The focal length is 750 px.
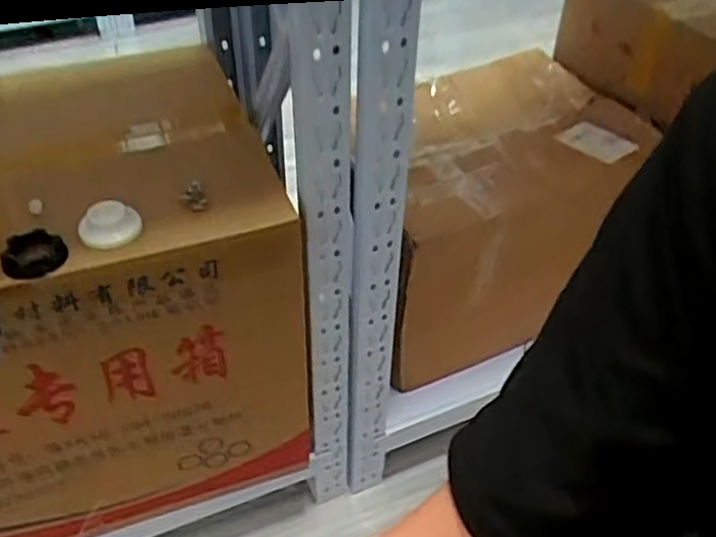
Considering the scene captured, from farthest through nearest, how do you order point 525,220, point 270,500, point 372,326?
point 270,500
point 525,220
point 372,326

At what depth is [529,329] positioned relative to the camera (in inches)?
46.86

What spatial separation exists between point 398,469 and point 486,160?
49.8cm

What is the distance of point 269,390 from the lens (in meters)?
0.915

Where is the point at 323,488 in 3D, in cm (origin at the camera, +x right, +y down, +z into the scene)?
(-5.2, 33.4, 114.2)

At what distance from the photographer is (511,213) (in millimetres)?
1003

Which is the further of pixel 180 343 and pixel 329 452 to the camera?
pixel 329 452

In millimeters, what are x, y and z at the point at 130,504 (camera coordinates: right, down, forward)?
(-291, 303, 963)

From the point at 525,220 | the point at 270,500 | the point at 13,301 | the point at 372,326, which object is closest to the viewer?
the point at 13,301

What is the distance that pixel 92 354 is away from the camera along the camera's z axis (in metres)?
0.775

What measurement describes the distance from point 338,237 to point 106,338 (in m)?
0.258

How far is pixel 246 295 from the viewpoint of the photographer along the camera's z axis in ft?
2.571

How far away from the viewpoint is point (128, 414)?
858 mm

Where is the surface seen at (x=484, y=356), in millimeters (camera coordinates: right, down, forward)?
(196, 136, 1167)

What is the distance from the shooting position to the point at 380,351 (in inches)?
37.32

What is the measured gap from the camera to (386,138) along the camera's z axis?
712 millimetres

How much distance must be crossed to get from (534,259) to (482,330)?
0.133 m

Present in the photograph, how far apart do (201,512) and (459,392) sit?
410 mm

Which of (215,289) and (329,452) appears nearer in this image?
(215,289)

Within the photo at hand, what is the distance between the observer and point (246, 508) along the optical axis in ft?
3.706

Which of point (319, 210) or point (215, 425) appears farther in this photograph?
point (215, 425)

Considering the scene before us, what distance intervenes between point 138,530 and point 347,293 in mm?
459

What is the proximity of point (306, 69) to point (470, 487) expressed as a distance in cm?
39.6
